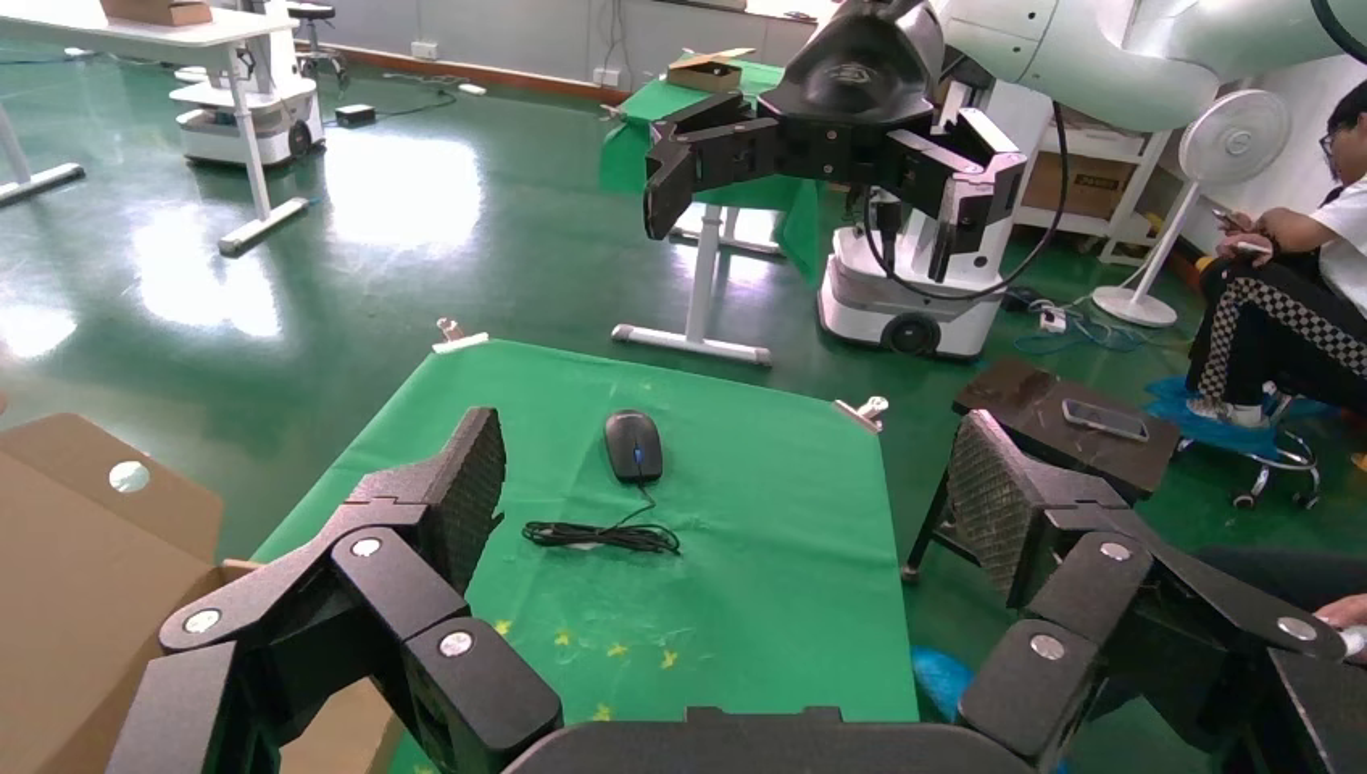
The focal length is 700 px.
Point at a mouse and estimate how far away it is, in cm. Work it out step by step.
Location: (634, 434)
Endpoints: (607, 451), (660, 442)
Size in the image = √((660 - 607)² + (451 - 442)²) = 54 px
Physical size ≈ 5.8 cm
Depth = focal length · physical size / size in the image = 700 · 5.8 / 54 = 75.2 cm
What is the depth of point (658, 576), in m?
0.647
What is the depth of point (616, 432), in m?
0.775
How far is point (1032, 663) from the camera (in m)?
0.081
